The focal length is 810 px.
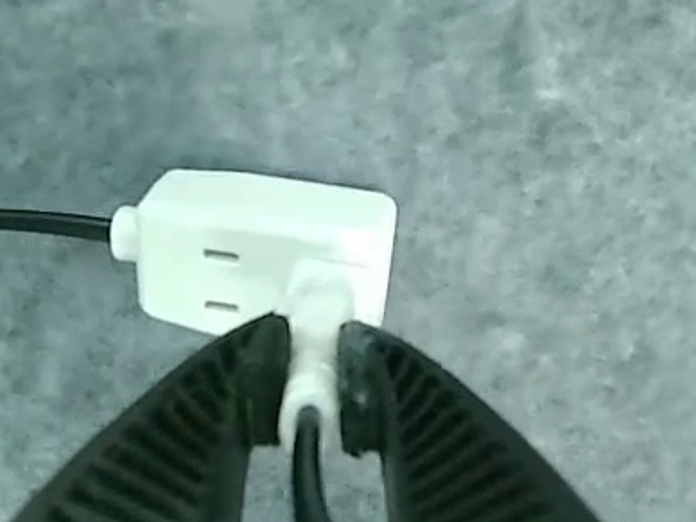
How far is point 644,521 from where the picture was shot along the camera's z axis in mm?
153

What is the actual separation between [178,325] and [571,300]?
2.63 inches

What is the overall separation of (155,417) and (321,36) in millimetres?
58

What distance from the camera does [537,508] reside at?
88 millimetres

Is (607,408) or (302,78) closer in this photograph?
(302,78)

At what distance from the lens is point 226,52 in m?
0.119

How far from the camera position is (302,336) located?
128 mm

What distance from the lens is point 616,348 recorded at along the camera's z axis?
0.137 meters

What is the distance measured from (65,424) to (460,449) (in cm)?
8.4

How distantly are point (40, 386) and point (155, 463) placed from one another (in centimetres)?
6.2

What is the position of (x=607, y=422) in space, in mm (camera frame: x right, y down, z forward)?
(46, 28, 144)

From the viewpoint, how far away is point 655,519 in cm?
15.3

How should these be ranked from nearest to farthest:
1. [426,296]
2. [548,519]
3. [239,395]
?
1. [548,519]
2. [239,395]
3. [426,296]

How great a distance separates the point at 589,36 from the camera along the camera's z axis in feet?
0.376

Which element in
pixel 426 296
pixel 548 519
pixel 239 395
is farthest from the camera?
pixel 426 296

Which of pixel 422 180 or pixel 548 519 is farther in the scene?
pixel 422 180

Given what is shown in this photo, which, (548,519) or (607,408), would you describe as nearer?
(548,519)

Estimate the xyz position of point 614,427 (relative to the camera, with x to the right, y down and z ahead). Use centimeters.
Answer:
(4.7, 2.9, 14.5)

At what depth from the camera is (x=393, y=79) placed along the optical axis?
4.70 inches

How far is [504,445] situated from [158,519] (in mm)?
40

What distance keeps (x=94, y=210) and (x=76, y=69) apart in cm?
2.3

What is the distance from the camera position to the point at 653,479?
0.488ft

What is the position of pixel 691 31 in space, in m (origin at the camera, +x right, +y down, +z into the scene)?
(0.049, -0.033, 0.113)
